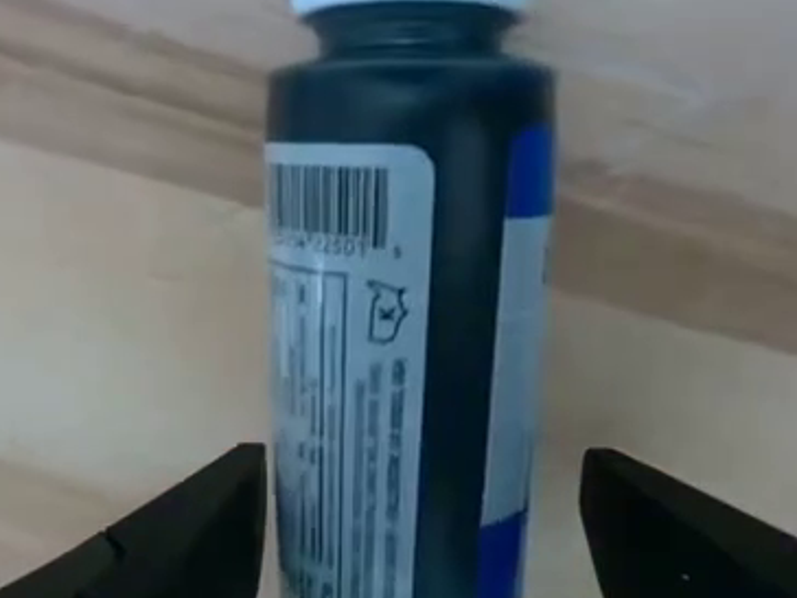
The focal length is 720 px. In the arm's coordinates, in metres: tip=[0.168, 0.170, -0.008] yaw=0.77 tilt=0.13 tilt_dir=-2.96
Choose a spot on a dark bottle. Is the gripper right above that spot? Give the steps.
Dark bottle: at (406, 331)
Spot straight below the gripper: (429, 475)
Error right in the picture ≈ -0.003 m
Error up in the picture ≈ 0.028 m
Picture right, in the arm's axes = (cos(yaw), sin(yaw)) = (cos(0.77), sin(0.77)) = (0.718, 0.696)
Picture up, in the arm's axes = (-sin(yaw), cos(yaw)) = (-0.696, 0.718)
Move = error right × picture right + error up × picture up = -0.003 × (0.718, 0.696) + 0.028 × (-0.696, 0.718) = (-0.022, 0.018) m
Goal = tip + move = (0.168, 0.170) + (-0.022, 0.018) = (0.146, 0.188) m
Distance to move = √((-0.022)² + 0.018²) = 0.028 m
Lined up (within 0.02 m)? 0.028 ≥ 0.02, so no
